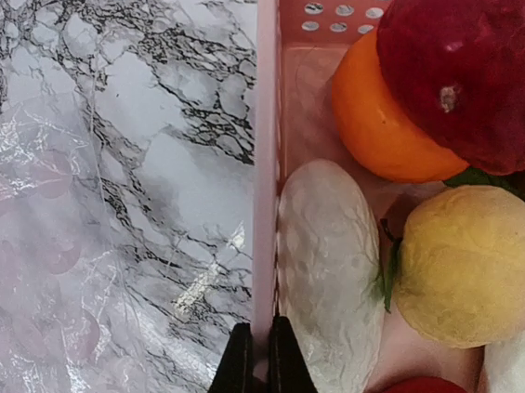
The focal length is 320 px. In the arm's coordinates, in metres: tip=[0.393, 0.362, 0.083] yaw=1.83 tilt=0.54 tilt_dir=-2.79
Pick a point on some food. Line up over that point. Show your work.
Food: pixel (378, 133)
Where the gripper would land: (259, 280)
Offset right in the picture ≈ 0.043 m
Offset up in the picture ≈ 0.066 m
Picture right, in the arm's axes = (cos(yaw), sin(yaw)) = (cos(1.83), sin(1.83)) = (-0.256, 0.967)
Picture up, in the arm's axes = (-sin(yaw), cos(yaw)) = (-0.967, -0.256)
Move = offset right × picture right + offset up × picture up = 0.043 × (-0.256, 0.967) + 0.066 × (-0.967, -0.256) = (-0.075, 0.025) m
Target = tip + move = (0.393, 0.362) + (-0.075, 0.025) = (0.318, 0.387) m
Distance to move = √((-0.075)² + 0.025²) = 0.079 m
Lined up before moving (within 0.02 m)? 0.079 ≥ 0.02, so no
